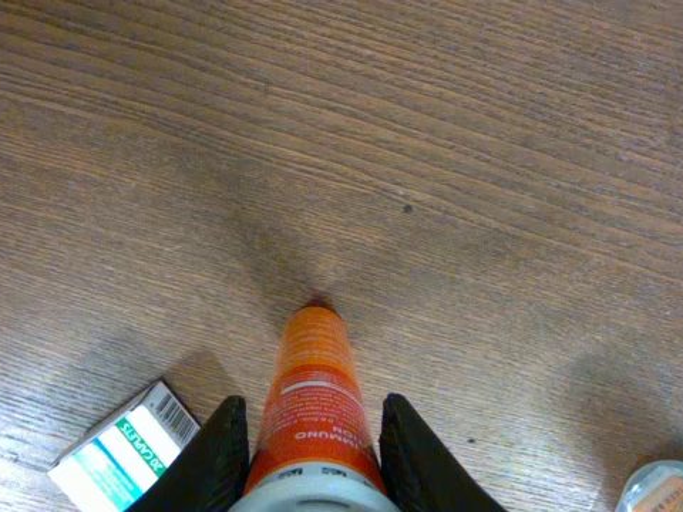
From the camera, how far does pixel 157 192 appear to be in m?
0.19

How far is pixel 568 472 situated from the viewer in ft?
0.69

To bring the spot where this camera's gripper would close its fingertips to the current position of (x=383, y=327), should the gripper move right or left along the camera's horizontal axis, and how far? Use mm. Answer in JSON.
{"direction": "right", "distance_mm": 23}

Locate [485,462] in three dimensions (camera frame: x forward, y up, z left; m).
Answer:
(0.210, -0.093, -0.065)

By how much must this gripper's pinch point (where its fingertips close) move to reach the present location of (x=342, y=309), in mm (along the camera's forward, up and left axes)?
(104, 11, -6)

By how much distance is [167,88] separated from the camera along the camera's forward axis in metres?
0.18

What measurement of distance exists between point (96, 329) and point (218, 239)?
2.68 inches

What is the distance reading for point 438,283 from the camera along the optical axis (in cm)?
19.8

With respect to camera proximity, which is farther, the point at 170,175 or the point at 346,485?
the point at 170,175

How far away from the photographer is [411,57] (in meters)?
0.19

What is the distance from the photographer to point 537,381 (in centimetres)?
20.6

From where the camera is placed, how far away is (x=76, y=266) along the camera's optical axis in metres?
0.19

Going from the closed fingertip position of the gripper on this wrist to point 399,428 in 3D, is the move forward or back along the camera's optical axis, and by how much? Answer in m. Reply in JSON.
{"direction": "back", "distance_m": 0.018}

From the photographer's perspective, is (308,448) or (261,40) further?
(261,40)

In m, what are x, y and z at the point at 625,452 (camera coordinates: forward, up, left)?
(0.211, -0.089, -0.127)

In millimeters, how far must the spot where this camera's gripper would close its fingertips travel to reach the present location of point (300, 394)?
9

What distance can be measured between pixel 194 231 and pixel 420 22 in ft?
0.41

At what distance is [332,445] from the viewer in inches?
3.17

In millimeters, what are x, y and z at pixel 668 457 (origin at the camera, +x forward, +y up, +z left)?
(212, -90, -146)

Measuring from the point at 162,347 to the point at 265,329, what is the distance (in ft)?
0.15

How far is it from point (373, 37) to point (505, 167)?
7.5cm

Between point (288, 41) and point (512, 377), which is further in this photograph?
point (512, 377)

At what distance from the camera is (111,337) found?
198 millimetres

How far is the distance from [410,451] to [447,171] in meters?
0.14

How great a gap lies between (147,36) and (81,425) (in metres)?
0.17
